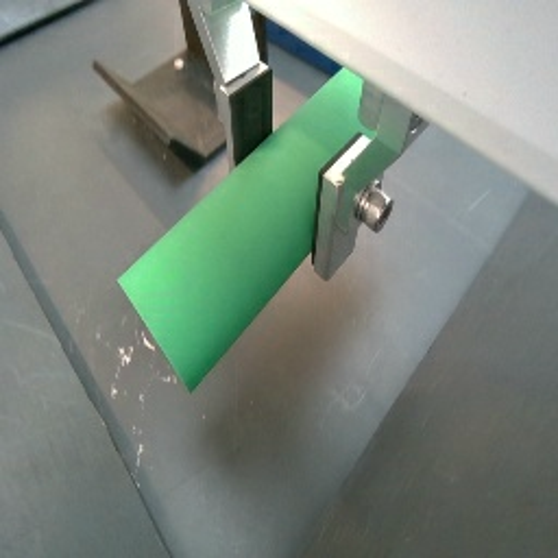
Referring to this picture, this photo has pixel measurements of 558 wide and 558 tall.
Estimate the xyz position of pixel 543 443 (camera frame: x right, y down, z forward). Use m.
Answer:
(0.104, 0.047, 0.129)

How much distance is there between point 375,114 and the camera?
102mm

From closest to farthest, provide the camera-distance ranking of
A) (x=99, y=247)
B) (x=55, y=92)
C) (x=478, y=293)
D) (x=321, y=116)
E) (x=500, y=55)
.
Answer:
1. (x=500, y=55)
2. (x=321, y=116)
3. (x=478, y=293)
4. (x=99, y=247)
5. (x=55, y=92)

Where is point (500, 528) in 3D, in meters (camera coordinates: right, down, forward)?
(0.080, 0.066, 0.118)

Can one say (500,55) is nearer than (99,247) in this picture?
Yes

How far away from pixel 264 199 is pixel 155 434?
5.35 inches

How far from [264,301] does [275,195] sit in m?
0.029

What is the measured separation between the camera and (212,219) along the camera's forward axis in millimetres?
116

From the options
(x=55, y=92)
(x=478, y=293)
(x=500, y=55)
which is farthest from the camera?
(x=55, y=92)

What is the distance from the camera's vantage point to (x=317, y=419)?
19.9cm

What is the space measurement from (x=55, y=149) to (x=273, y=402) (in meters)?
0.270

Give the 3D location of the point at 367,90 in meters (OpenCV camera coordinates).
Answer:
(0.029, -0.043, 0.102)

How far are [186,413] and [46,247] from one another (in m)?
0.157

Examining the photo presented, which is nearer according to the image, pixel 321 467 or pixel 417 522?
pixel 417 522

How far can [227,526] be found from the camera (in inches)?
6.95

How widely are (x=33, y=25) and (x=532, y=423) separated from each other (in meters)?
0.547

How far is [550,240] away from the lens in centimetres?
20.9

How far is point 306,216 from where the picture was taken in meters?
0.125

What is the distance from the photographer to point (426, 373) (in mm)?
196

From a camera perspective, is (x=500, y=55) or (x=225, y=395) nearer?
(x=500, y=55)

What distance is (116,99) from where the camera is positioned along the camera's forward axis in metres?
0.341

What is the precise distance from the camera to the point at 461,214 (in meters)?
0.263

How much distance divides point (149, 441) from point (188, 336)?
116mm
